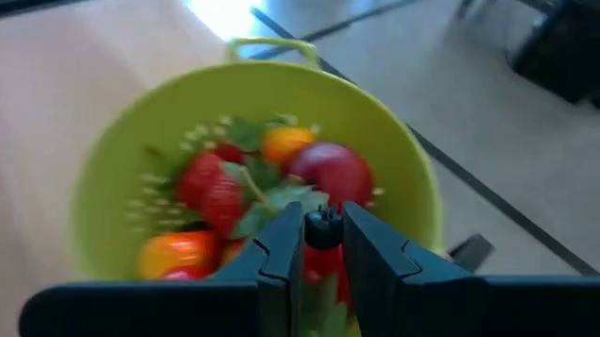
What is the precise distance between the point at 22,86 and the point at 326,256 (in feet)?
0.893

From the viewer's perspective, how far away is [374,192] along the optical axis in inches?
6.64

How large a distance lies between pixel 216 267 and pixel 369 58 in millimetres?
2062

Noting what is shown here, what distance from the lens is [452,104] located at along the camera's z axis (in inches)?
71.65

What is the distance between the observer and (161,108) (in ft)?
0.511

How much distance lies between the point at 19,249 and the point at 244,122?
14.3cm

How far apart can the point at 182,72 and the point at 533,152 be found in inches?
77.42

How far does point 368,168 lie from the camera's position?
0.152 m

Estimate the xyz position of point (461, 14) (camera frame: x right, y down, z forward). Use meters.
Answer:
(1.313, -1.252, 2.480)

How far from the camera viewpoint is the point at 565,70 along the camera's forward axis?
195.9 centimetres

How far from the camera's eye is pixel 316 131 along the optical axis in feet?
0.622

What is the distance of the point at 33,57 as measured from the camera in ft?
0.834

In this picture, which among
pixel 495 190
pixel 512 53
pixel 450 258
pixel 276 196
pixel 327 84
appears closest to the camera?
pixel 276 196

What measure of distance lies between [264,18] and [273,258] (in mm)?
2343

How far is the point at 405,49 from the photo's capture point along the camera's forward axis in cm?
209.0

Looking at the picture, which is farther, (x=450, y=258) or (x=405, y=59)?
(x=405, y=59)

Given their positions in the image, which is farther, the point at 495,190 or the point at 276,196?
the point at 495,190

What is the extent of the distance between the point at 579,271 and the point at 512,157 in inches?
23.64

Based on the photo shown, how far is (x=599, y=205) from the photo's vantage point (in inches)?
59.60

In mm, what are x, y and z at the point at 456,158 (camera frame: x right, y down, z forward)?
(805, -54, 1580)

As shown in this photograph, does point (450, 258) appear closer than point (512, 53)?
Yes

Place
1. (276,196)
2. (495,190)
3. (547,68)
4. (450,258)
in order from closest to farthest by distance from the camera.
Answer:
(276,196) < (450,258) < (495,190) < (547,68)

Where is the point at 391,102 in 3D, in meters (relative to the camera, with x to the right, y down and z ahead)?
(0.526, -0.380, 1.768)
